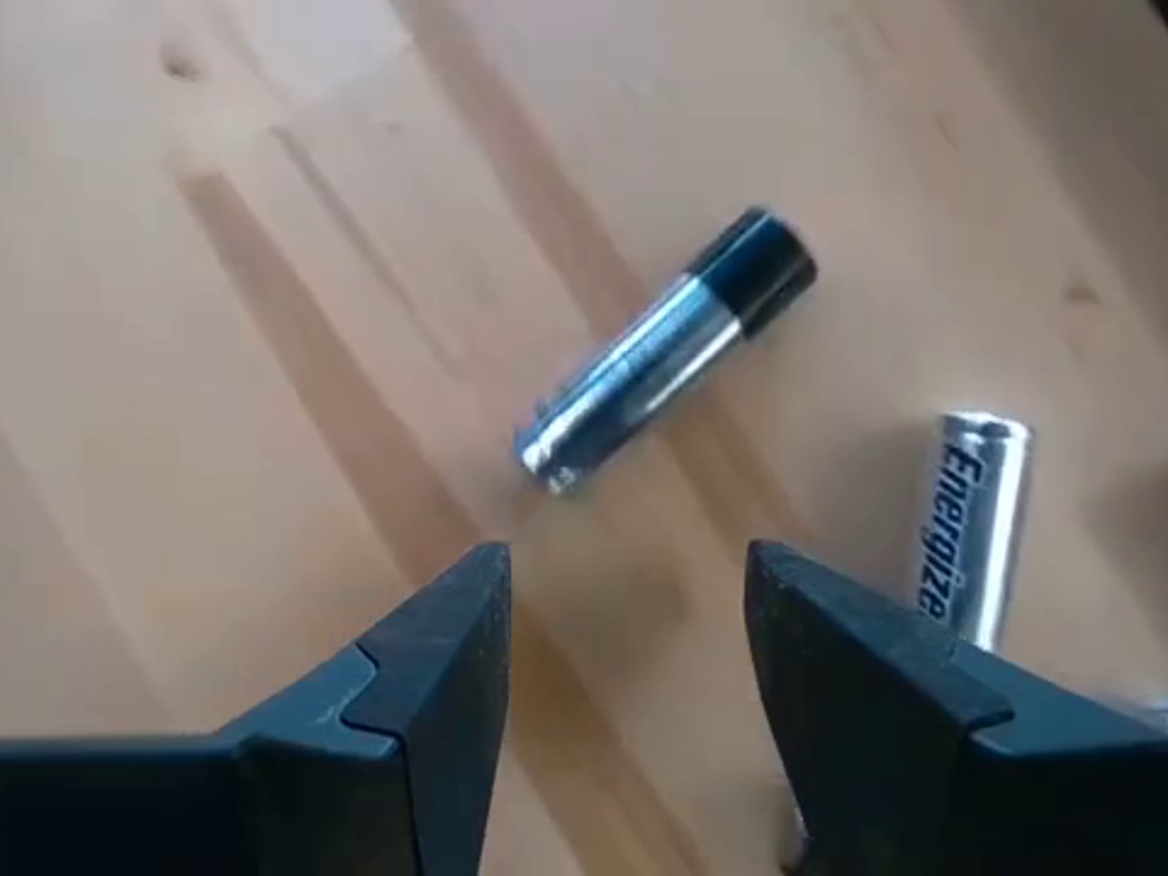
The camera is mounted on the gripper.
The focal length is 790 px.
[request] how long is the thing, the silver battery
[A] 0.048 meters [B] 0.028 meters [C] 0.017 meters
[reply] A
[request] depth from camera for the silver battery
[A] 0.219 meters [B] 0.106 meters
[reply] B
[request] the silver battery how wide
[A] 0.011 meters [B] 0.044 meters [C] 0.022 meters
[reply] A
